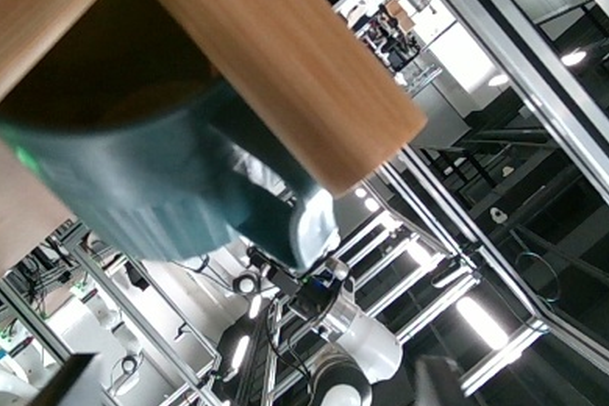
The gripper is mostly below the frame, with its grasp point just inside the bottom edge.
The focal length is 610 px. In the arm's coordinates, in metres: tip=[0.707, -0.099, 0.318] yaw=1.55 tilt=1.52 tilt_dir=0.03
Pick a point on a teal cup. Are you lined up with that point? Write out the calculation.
Teal cup: at (124, 121)
Going straight down, the gripper lands at: (114, 236)
Offset right in the picture ≈ 0.029 m
Offset up in the picture ≈ 0.034 m
Picture right, in the arm's axes = (cos(yaw), sin(yaw)) = (cos(1.55), sin(1.55)) = (0.021, 1.000)
Picture up, in the arm's axes = (-sin(yaw), cos(yaw)) = (-1.000, 0.021)
Move = offset right × picture right + offset up × picture up = 0.029 × (0.021, 1.000) + 0.034 × (-1.000, 0.021) = (-0.033, 0.030) m
New position = tip + move = (0.707, -0.099) + (-0.033, 0.030) = (0.674, -0.069) m
Length of the move = √((-0.033)² + 0.030²) = 0.045 m
Lined up (within 0.02 m)? 0.045 ≥ 0.02, so no
